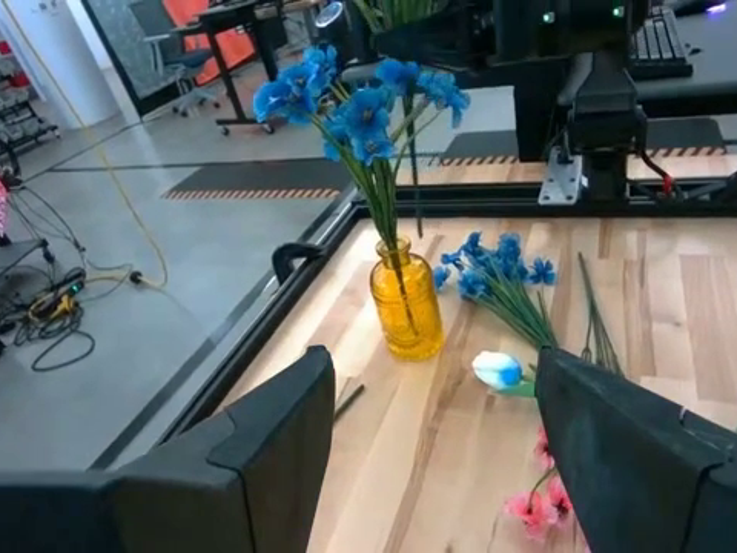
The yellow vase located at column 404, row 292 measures 0.058 meters across.
